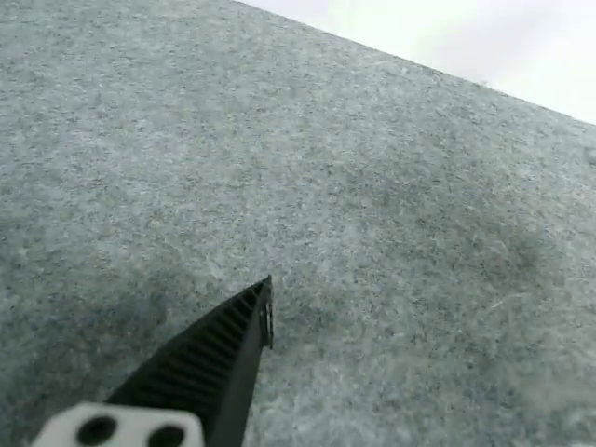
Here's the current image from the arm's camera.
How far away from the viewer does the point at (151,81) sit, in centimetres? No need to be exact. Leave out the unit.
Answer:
31
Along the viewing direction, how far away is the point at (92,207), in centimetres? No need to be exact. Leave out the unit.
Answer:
22
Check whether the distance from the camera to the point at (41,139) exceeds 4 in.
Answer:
yes
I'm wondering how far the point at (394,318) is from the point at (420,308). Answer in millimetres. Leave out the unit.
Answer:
17
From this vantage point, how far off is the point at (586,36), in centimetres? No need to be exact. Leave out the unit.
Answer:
35
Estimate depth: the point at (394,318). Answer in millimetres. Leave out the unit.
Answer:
209
